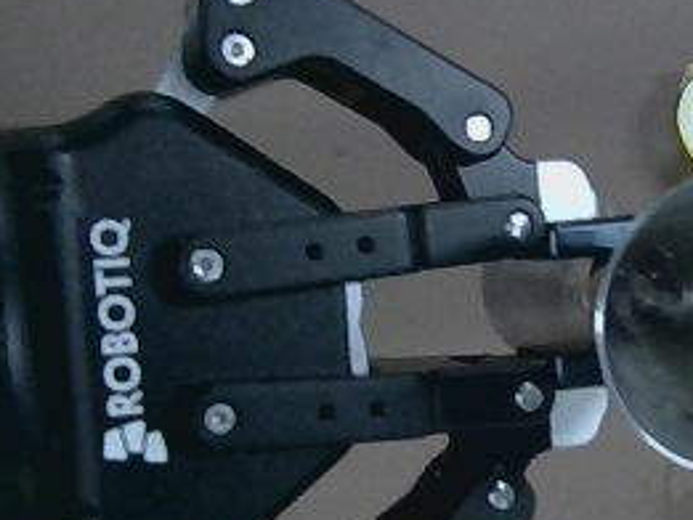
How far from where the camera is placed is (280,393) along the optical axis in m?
0.209

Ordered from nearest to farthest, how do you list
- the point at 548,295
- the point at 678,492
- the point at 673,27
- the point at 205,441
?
the point at 205,441
the point at 548,295
the point at 678,492
the point at 673,27

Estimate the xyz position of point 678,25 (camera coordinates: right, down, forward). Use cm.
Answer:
(13.8, -9.9, 50.7)

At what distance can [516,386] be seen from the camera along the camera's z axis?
0.728 ft

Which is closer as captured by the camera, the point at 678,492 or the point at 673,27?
the point at 678,492

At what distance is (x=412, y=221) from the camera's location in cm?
21.7

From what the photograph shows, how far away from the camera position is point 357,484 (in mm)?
436

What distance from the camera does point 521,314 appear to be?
23.5cm

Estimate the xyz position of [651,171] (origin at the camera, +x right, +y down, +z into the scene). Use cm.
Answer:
(12.1, -3.6, 48.0)

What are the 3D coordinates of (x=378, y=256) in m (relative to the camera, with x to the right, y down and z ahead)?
(0.006, -0.001, 0.215)

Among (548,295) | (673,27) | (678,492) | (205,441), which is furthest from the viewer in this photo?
(673,27)

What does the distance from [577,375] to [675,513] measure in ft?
0.732

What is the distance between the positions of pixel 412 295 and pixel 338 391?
255 millimetres

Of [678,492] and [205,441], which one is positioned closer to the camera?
[205,441]

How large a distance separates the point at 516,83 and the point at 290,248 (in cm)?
30.6

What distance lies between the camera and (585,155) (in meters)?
0.484

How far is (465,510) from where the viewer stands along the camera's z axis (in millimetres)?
218

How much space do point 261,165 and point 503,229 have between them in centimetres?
4.4

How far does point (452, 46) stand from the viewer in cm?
50.8

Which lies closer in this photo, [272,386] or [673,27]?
[272,386]

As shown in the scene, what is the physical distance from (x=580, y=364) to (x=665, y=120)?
287mm

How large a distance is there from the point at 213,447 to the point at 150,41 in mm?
338

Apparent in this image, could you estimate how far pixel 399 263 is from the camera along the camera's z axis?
21.6 centimetres
